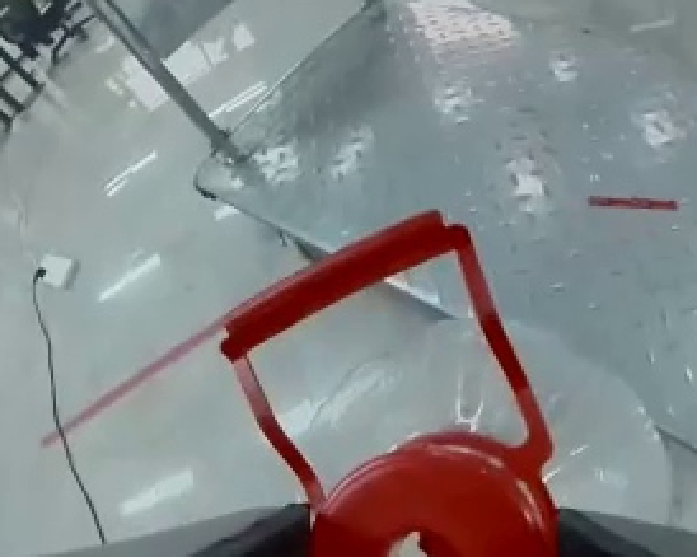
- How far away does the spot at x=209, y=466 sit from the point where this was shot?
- Along the camera's viewing axis, the spot at x=209, y=466 is 0.713m out.
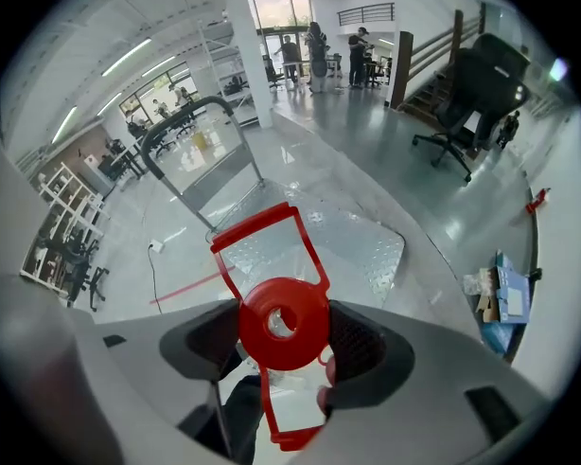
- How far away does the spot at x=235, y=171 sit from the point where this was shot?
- Along the camera's viewing axis, the spot at x=235, y=171 is 0.761m out.
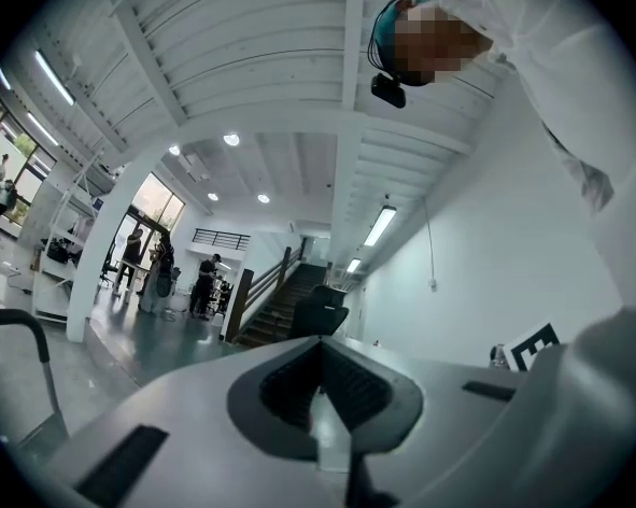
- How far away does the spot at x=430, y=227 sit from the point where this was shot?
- Along the camera's viewing axis, the spot at x=430, y=227 is 1.771m out.
